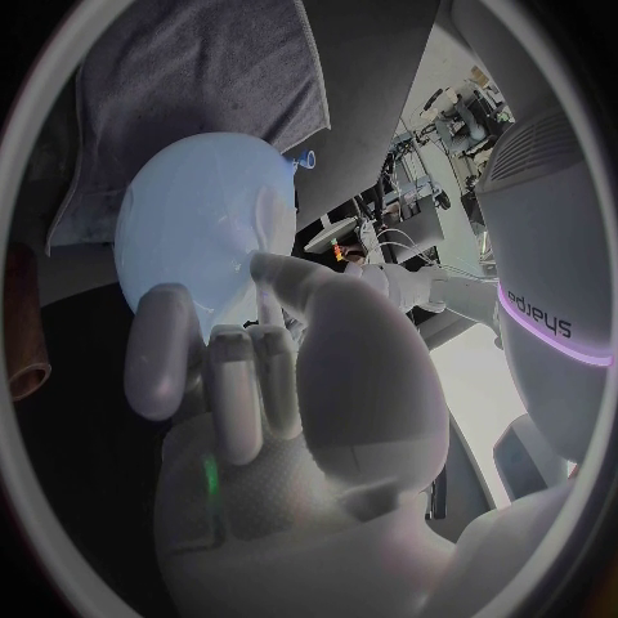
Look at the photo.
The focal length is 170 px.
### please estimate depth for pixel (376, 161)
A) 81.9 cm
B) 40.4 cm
B

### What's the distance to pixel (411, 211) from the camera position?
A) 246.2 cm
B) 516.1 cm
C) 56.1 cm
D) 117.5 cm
D

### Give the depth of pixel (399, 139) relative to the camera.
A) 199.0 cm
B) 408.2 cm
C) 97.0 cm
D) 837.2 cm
C

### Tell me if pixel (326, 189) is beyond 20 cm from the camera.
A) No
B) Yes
B

